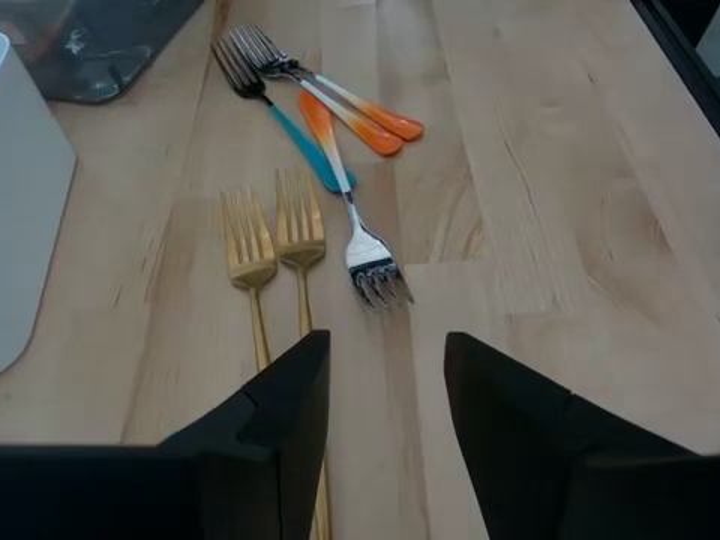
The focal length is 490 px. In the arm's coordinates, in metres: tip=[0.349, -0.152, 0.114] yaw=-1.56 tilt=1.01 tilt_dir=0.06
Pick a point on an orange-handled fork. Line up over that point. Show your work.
Orange-handled fork: pixel (396, 128)
Spot straight below the gripper: (397, 492)
Error right in the image ≈ 0.012 m
Error up in the image ≈ 0.219 m
Image right, in the arm's axes = (cos(yaw), sin(yaw)) = (cos(-1.56), sin(-1.56)) = (0.011, -1.000)
Image up, in the arm's axes = (-sin(yaw), cos(yaw)) = (1.000, 0.011)
Move = error right × image right + error up × image up = 0.012 × (0.011, -1.000) + 0.219 × (1.000, 0.011) = (0.219, -0.010) m
New position = tip + move = (0.349, -0.152) + (0.219, -0.010) = (0.568, -0.162) m
Length of the move = √(0.219² + (-0.010)²) = 0.219 m
Lined up before moving (within 0.02 m)? 0.219 ≥ 0.02, so no
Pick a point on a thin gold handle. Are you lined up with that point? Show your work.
Thin gold handle: pixel (252, 291)
Spot straight below the gripper: (397, 492)
Error right in the image ≈ -0.071 m
Error up in the image ≈ 0.101 m
Image right, in the arm's axes = (cos(yaw), sin(yaw)) = (cos(-1.56), sin(-1.56)) = (0.011, -1.000)
Image up, in the arm's axes = (-sin(yaw), cos(yaw)) = (1.000, 0.011)
Move = error right × image right + error up × image up = -0.071 × (0.011, -1.000) + 0.101 × (1.000, 0.011) = (0.100, 0.072) m
New position = tip + move = (0.349, -0.152) + (0.100, 0.072) = (0.449, -0.080) m
Length of the move = √(0.100² + 0.072²) = 0.123 m
Lined up (within 0.02 m)? 0.123 ≥ 0.02, so no
